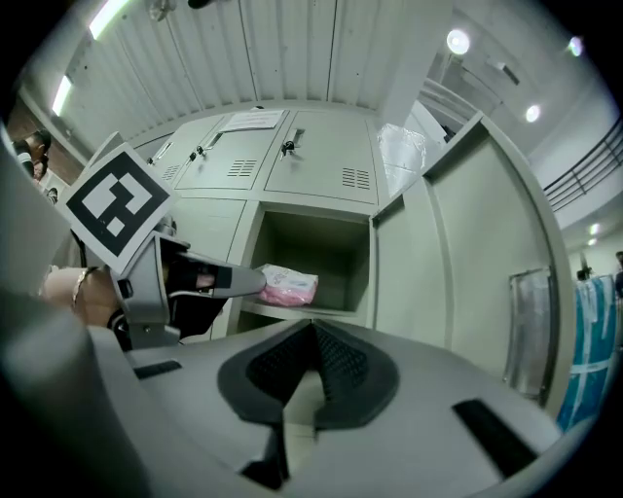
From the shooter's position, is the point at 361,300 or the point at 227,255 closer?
the point at 227,255

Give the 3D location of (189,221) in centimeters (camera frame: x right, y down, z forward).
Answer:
(-28.1, -5.7, 27.9)

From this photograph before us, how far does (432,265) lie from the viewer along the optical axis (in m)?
0.134

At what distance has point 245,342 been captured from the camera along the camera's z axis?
0.062m

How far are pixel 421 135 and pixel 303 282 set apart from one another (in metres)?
0.886

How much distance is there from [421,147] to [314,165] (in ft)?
1.815

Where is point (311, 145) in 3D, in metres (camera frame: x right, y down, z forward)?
(-0.002, -0.281, 0.365)

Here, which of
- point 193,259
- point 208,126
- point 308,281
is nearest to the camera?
point 193,259

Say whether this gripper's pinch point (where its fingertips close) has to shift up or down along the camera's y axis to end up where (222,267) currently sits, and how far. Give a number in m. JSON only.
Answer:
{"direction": "up", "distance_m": 0.035}

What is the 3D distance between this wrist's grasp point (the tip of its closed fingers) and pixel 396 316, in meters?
0.159

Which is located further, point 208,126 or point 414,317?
point 208,126

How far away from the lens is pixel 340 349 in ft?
0.234

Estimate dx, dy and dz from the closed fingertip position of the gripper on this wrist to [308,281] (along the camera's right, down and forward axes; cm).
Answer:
(0.2, -0.6, 8.6)

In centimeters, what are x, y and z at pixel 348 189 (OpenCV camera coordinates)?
(8.2, -12.8, 31.5)

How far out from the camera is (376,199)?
0.308 meters

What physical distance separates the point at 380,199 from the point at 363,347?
12.55 inches

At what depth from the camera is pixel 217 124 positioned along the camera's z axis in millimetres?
420

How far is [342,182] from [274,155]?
196 millimetres

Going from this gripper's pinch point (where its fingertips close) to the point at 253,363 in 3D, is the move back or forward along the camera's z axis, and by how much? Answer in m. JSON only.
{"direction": "back", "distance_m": 0.058}

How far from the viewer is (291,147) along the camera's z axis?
32.9cm

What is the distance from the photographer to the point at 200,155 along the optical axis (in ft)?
1.178

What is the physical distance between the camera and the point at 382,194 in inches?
12.35

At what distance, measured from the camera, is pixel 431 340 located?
10.9 centimetres

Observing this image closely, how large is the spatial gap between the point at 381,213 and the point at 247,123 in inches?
21.35

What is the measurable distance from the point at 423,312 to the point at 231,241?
0.322 m

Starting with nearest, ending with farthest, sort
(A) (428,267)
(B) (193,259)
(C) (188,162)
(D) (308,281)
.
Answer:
(B) (193,259) < (A) (428,267) < (D) (308,281) < (C) (188,162)

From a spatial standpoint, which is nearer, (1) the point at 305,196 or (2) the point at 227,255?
(2) the point at 227,255
